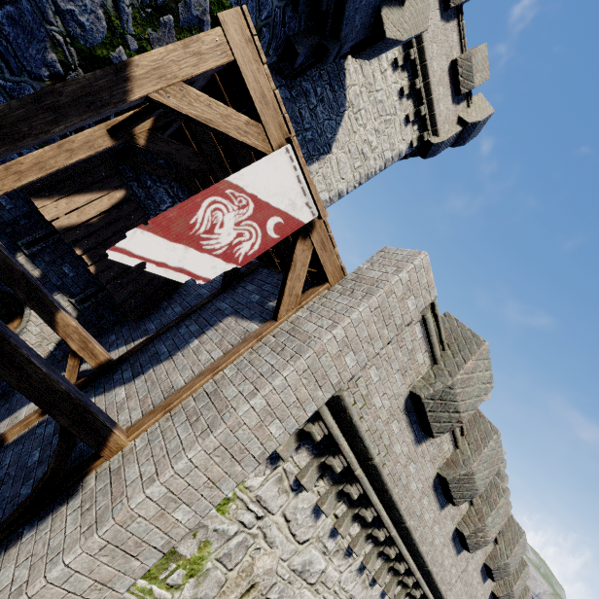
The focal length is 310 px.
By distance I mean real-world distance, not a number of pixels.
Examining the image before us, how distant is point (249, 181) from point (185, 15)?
420 centimetres

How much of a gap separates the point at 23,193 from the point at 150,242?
5.80 meters

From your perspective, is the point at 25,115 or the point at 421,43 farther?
the point at 421,43

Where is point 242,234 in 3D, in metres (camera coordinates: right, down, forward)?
(-0.79, -0.89, 4.29)

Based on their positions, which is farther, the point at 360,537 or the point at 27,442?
the point at 360,537

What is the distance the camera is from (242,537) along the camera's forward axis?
516cm

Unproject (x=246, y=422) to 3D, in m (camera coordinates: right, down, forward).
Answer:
(-0.69, 1.60, 4.04)

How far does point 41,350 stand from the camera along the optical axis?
790cm

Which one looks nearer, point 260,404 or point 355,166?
point 260,404

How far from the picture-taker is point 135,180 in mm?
8300

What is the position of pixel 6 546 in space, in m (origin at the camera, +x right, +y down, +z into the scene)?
(-3.53, 2.97, 3.69)

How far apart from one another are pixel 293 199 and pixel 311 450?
432cm

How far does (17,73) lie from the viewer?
4755 mm

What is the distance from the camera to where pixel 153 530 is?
12.0ft

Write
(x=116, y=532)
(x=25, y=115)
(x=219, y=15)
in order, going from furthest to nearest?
(x=219, y=15) > (x=116, y=532) > (x=25, y=115)

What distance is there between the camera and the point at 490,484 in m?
9.31

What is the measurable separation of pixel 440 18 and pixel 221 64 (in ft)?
43.4

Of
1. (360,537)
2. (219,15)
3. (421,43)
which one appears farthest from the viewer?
(421,43)

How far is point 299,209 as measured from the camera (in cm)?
468

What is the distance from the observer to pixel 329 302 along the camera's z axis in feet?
17.0

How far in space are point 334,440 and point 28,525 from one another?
4.25 metres

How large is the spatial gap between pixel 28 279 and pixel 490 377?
8978mm

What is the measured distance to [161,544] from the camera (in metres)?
3.77
